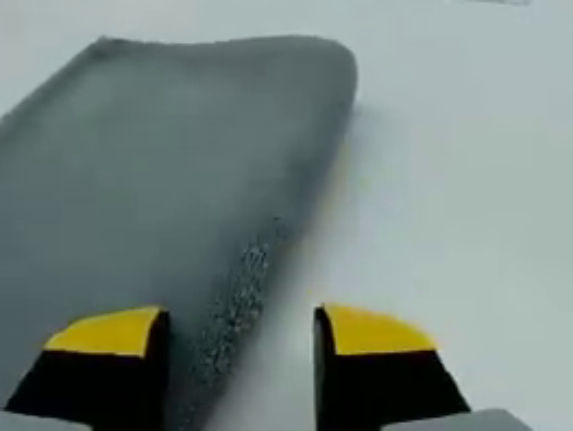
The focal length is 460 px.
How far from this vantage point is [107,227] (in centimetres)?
16.3

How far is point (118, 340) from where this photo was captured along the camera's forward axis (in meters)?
0.09

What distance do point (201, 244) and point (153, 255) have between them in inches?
0.66

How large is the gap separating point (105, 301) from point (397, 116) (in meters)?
0.15

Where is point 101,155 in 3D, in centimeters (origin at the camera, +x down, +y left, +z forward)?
(-2.4, 8.1, 19.0)

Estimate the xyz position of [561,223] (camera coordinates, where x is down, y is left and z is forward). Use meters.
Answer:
(0.009, -0.110, 0.163)

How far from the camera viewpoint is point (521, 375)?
13.0cm

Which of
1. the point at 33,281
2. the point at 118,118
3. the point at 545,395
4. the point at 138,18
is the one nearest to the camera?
the point at 545,395

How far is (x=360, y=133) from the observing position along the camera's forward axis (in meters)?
0.21

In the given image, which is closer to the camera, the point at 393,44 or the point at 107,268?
the point at 107,268

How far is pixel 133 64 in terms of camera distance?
0.770 feet

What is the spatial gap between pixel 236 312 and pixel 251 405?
3.1cm

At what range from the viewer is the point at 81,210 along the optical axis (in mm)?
170

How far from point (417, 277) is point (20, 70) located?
31.6cm

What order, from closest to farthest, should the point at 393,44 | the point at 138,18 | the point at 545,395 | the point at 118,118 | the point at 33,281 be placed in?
the point at 545,395, the point at 33,281, the point at 118,118, the point at 393,44, the point at 138,18

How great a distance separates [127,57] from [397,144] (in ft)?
0.51

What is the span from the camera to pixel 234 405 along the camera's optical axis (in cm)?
13.7

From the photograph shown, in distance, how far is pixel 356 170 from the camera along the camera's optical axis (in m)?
0.20

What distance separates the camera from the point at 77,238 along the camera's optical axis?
161mm

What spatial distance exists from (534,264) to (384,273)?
0.06 m

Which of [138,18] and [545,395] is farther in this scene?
[138,18]

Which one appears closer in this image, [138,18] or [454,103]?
[454,103]

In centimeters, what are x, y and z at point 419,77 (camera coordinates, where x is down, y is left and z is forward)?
(-7.2, -7.4, 23.6)
